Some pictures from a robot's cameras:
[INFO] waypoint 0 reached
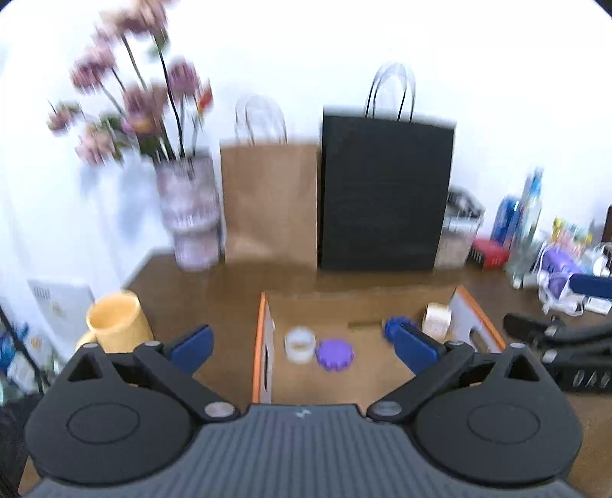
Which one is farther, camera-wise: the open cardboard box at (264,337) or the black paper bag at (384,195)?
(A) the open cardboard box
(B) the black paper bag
B

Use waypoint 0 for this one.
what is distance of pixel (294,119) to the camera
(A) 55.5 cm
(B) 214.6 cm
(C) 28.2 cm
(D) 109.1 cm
A

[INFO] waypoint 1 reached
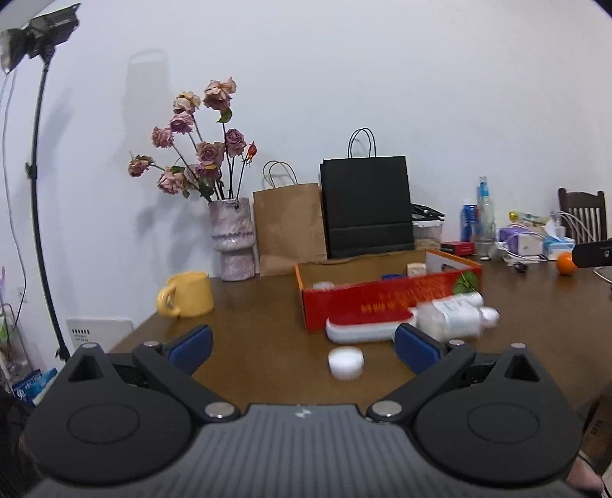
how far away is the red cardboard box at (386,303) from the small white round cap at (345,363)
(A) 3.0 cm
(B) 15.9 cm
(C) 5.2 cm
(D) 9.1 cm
B

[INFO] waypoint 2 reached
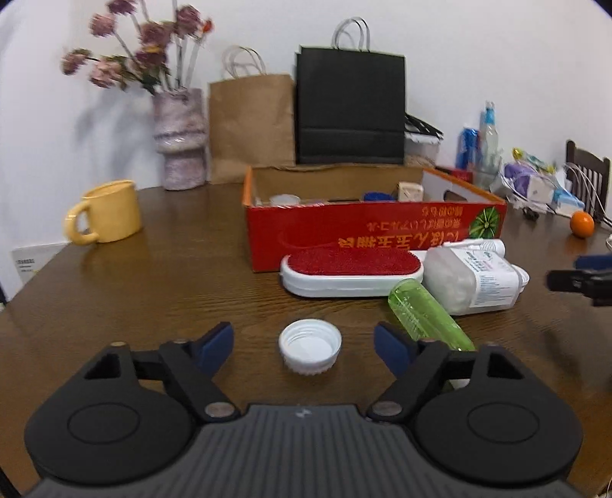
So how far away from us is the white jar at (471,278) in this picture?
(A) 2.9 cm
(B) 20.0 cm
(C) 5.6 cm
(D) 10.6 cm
B

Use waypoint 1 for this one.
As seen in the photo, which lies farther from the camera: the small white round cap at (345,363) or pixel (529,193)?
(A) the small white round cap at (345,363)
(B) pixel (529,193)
B

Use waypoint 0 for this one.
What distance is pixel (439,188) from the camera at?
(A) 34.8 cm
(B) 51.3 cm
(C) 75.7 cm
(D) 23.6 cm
B

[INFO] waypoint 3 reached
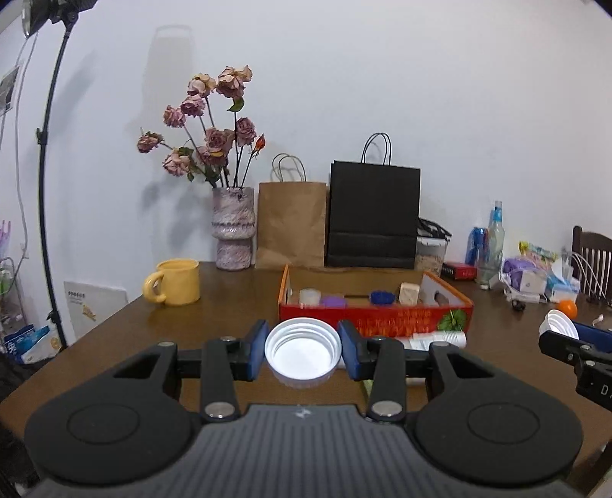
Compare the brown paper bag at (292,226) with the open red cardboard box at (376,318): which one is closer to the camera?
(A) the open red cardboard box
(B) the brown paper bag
A

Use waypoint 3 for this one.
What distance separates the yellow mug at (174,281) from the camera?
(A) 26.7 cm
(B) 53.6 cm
B

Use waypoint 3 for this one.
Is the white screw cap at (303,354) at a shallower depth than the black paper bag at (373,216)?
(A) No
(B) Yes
B

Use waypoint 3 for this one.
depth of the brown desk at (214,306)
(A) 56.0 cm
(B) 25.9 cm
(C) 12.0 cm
A

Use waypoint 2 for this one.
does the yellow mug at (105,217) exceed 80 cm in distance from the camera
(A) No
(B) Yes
A

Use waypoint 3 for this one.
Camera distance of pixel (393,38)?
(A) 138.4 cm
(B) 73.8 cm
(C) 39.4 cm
B

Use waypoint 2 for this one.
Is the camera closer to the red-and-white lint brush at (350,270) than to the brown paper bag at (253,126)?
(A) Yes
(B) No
A

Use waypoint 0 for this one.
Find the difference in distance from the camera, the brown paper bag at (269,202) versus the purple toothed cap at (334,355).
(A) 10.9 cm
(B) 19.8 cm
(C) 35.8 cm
B

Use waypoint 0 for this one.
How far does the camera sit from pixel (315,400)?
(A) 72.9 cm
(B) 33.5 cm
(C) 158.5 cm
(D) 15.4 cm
B

